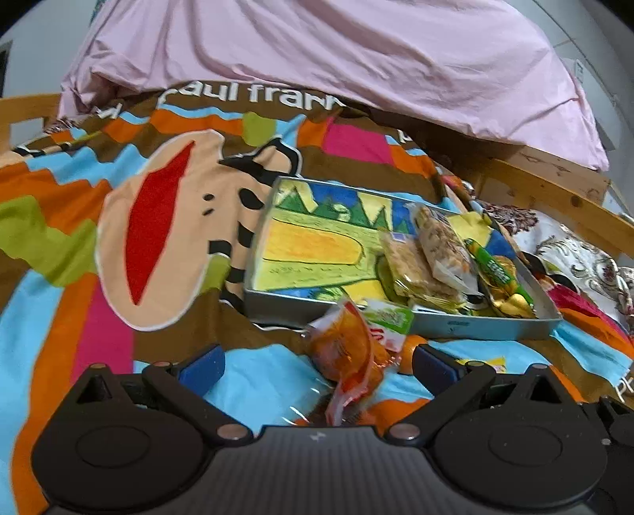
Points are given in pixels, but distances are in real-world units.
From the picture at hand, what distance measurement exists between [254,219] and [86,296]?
0.223 metres

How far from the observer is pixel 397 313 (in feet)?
0.678

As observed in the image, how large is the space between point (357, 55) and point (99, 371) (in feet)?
2.344

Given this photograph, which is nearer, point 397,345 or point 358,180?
point 397,345

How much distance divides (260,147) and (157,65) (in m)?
0.478

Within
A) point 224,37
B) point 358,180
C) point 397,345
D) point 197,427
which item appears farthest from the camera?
point 224,37

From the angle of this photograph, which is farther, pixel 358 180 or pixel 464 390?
pixel 358 180

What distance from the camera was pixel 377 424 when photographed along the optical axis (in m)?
0.160

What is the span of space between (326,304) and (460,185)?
53.3 cm

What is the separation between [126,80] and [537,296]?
2.936 ft

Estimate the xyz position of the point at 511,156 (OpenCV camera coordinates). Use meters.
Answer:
(0.496, -0.306, 0.591)

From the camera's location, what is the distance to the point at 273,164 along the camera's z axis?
0.427 m

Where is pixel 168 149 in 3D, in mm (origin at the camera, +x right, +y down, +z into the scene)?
(-209, -174, 344)

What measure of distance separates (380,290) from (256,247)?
129 mm

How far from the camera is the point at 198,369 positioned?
0.350 feet

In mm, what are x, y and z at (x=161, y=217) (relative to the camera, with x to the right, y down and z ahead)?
(-167, -61, 277)

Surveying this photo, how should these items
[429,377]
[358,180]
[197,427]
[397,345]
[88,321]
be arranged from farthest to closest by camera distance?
[358,180]
[397,345]
[88,321]
[429,377]
[197,427]

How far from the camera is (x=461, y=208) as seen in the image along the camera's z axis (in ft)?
1.595

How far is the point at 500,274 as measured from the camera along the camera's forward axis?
29.5 cm

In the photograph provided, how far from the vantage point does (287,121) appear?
1.536ft

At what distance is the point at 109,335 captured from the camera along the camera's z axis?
0.150 m

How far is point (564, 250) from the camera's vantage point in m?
0.361

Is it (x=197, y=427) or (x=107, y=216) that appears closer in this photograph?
(x=197, y=427)
